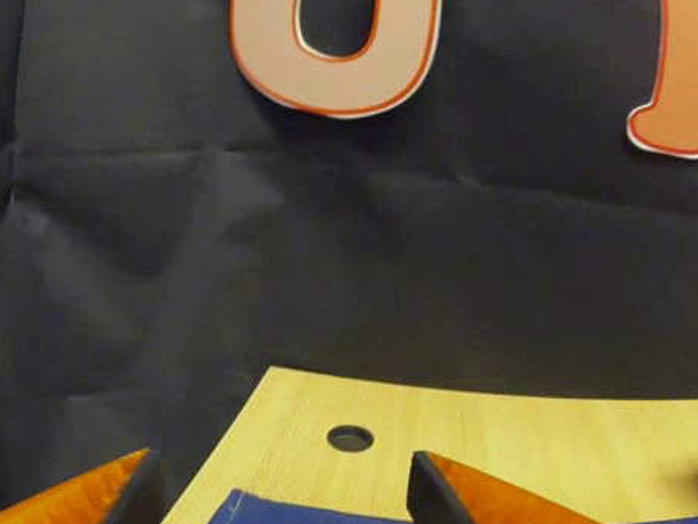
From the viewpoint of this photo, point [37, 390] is 0.495 metres away.
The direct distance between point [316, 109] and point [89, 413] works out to 0.513 metres.
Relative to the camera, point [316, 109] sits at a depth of 0.529 metres.
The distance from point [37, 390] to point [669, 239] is 0.812 metres.
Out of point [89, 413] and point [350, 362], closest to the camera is point [89, 413].
